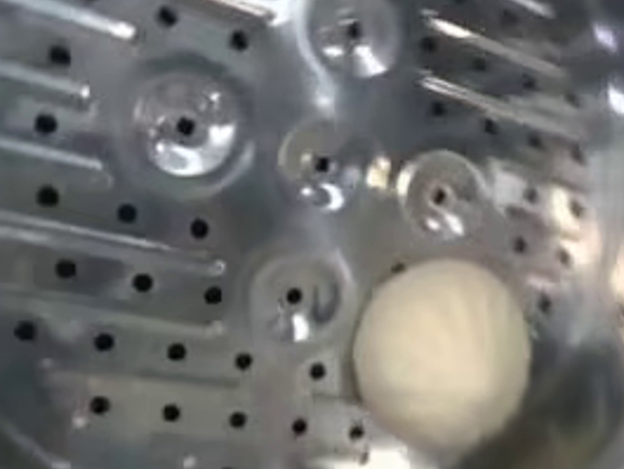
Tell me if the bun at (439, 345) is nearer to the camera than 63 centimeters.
yes
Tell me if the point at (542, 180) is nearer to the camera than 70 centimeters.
yes
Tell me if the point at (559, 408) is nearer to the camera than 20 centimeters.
no
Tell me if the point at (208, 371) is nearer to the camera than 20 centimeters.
no
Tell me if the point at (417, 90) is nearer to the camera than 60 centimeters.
yes
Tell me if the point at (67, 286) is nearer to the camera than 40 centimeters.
yes
